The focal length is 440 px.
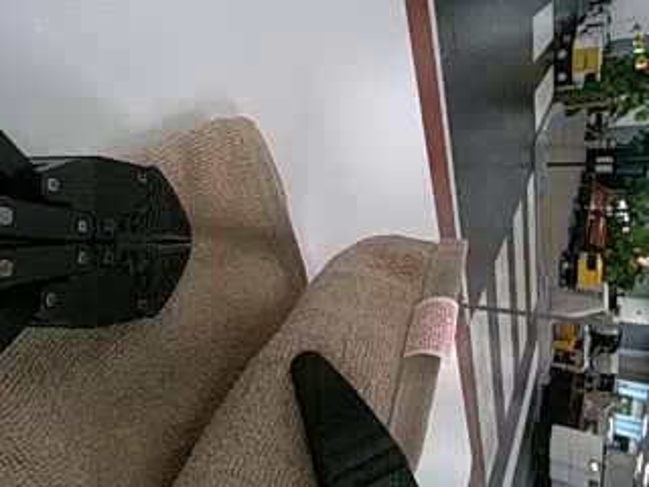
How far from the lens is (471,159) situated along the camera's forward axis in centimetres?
338.4

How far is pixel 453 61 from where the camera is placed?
2964mm

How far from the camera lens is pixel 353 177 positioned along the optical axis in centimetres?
33.7

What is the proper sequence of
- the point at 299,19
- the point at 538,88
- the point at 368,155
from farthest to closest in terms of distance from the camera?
the point at 538,88, the point at 368,155, the point at 299,19

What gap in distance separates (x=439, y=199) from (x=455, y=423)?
8.162 feet

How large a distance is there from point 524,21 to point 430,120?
2.80m

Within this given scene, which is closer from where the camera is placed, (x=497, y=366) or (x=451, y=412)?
(x=451, y=412)

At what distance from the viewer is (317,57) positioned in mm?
292

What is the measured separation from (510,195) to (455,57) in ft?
6.38

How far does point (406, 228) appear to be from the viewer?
0.41 m

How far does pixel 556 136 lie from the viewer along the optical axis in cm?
648.0

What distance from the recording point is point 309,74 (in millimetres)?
286

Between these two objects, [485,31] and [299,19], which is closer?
[299,19]

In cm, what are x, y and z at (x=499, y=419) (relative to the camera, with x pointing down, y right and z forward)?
(184.7, 184.8, 456.7)

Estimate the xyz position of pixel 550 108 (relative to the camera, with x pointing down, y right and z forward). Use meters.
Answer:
(-1.965, 3.295, 6.284)

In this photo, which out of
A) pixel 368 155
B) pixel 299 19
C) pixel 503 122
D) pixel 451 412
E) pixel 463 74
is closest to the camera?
pixel 299 19

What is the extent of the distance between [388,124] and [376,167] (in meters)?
0.04

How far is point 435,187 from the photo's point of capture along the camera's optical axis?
2.89 m

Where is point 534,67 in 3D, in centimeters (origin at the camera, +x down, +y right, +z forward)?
(-208.8, 249.8, 513.1)

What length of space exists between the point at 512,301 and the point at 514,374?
36.04 inches

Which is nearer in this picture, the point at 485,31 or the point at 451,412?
the point at 451,412

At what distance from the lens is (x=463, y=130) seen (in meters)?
3.20

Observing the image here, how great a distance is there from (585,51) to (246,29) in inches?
326.77
